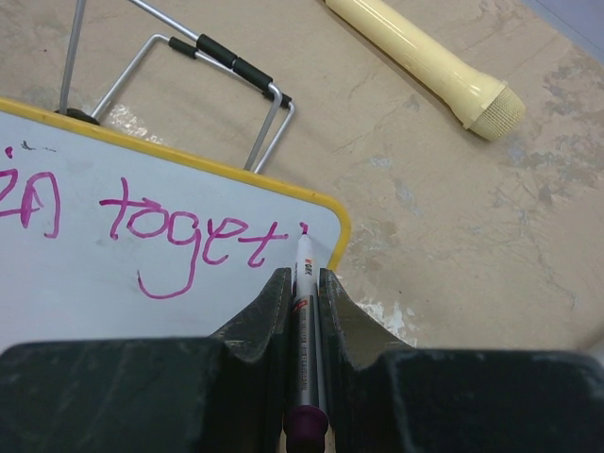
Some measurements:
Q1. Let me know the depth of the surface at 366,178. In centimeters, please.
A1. Its depth is about 34 cm.

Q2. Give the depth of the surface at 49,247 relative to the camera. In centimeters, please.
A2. 20 cm, roughly.

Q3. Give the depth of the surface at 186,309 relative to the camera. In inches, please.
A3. Roughly 9 in from the viewpoint.

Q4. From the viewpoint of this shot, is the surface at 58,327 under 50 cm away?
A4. Yes.

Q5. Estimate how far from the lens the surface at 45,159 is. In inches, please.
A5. 7 in.

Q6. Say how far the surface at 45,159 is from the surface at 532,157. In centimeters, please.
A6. About 39 cm.

